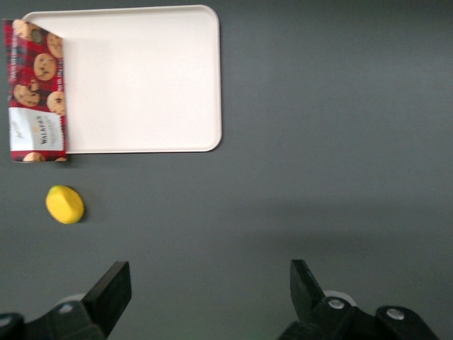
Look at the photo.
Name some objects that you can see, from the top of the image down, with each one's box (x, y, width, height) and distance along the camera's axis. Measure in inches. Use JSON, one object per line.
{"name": "white rectangular tray", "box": [24, 5, 198, 149], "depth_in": 21.2}
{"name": "red cookie box", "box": [4, 19, 63, 143], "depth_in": 19.7}
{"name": "yellow lemon", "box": [46, 185, 38, 39], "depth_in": 21.8}

